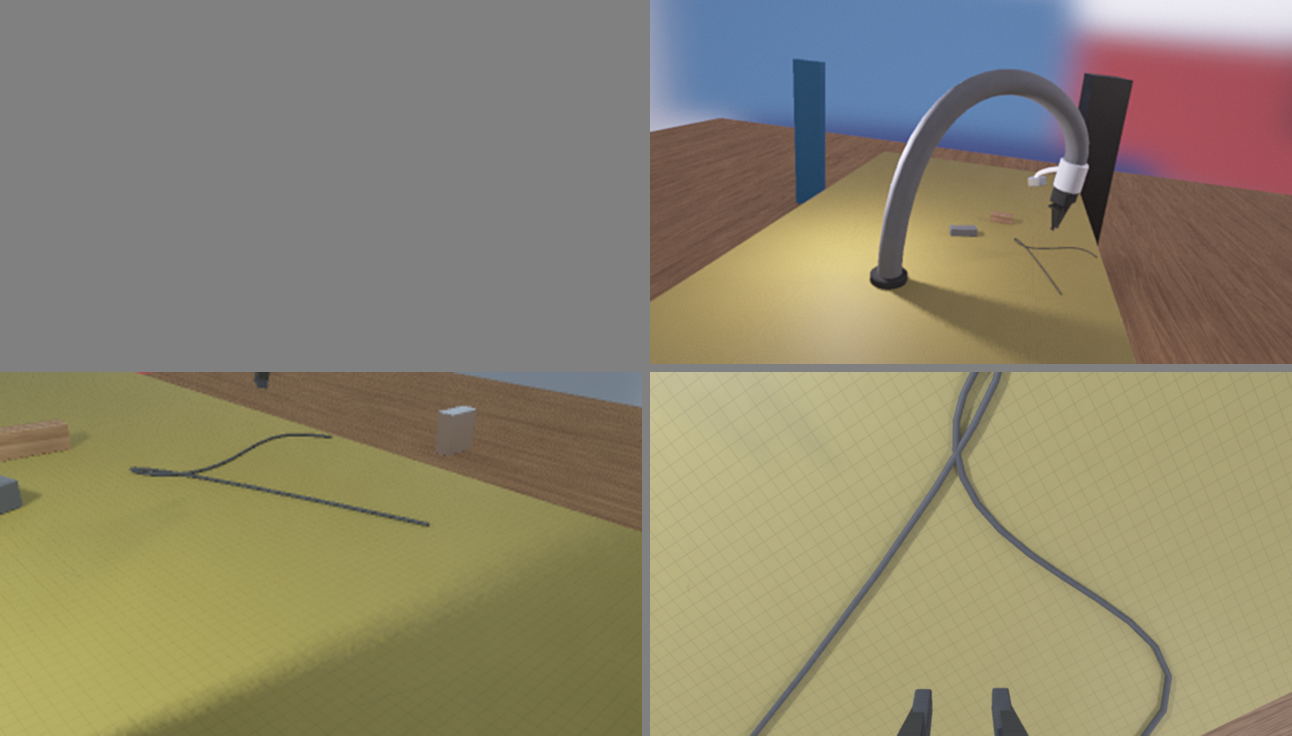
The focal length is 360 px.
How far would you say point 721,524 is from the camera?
0.639 ft

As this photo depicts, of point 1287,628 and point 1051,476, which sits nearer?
point 1051,476

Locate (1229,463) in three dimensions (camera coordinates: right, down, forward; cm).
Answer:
(13.7, -4.8, 19.0)

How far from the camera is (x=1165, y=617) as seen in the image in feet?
0.689

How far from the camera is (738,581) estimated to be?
0.202 metres

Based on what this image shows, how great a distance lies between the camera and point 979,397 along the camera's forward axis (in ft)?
0.594

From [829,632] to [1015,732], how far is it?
0.143 metres

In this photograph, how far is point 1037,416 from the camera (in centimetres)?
18.3

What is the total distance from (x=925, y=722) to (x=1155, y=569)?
15.8cm

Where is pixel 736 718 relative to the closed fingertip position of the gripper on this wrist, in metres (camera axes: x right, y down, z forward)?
(-0.143, 0.053, 0.101)

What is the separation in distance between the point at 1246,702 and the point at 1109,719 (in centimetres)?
8.5

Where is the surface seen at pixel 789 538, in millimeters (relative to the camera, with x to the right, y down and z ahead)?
(-100, -9, 197)

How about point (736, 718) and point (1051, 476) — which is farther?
point (736, 718)

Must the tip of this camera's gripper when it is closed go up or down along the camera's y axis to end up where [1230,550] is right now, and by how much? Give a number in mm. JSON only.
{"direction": "up", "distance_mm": 51}

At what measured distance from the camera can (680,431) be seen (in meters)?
0.183

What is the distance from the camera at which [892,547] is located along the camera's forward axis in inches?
7.69

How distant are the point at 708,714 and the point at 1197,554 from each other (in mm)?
307

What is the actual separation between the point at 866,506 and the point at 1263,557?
223 millimetres

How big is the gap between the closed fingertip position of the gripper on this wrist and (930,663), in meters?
0.098

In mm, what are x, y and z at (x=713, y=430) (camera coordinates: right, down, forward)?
(-132, -63, 184)

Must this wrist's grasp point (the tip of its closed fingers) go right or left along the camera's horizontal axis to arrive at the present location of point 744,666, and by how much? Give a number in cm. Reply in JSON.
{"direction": "left", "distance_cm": 13.2}

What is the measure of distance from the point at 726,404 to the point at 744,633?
0.412 feet

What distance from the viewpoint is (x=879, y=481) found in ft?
0.624

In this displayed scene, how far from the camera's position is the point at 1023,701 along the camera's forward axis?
22.2 cm
